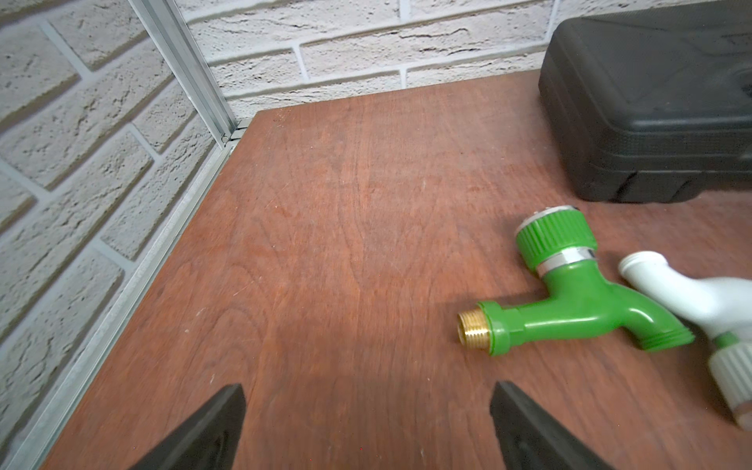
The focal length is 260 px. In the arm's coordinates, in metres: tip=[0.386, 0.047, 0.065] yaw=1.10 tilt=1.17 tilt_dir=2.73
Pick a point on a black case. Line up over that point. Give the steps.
Black case: at (651, 100)
Spot straight below the gripper: (390, 418)
Gap right in the image ≈ 0.183 m
Gap up in the image ≈ 0.148 m
Image right, in the arm's axes = (cos(yaw), sin(yaw)) = (cos(1.10), sin(1.10)) = (0.454, 0.891)
Image up, in the arm's axes = (-sin(yaw), cos(yaw)) = (-0.891, 0.454)
Move = gap right * image right + gap up * image up = 0.183 * (0.454, 0.891) + 0.148 * (-0.891, 0.454) = (-0.049, 0.230) m
New position = tip + move = (0.386, 0.047) + (-0.049, 0.230) = (0.337, 0.277) m
Distance to move = sqrt((-0.049)^2 + 0.230^2) = 0.235 m
Lined up already (within 0.02 m)? 0.235 >= 0.02, so no
